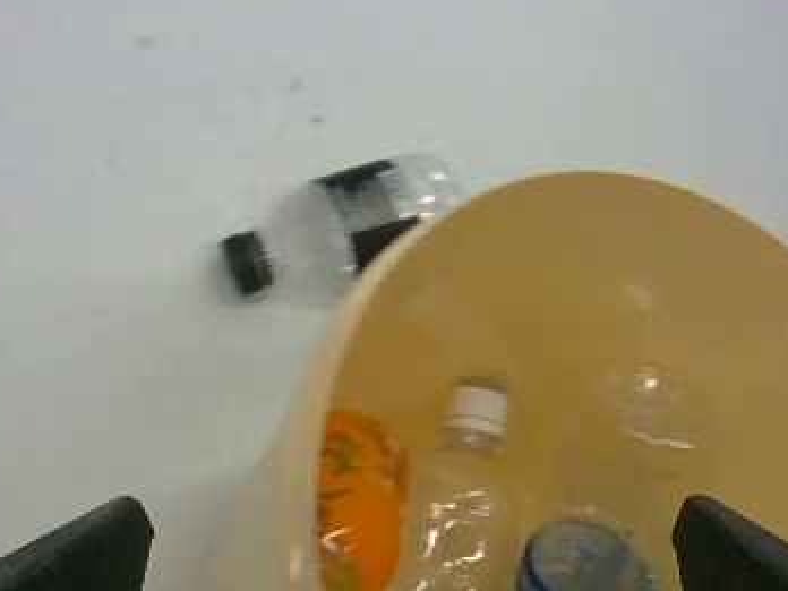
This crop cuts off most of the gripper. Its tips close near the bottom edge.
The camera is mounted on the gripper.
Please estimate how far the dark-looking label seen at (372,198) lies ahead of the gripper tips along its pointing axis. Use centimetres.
32.1 centimetres
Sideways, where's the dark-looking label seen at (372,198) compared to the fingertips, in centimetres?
Left: 3.0 centimetres
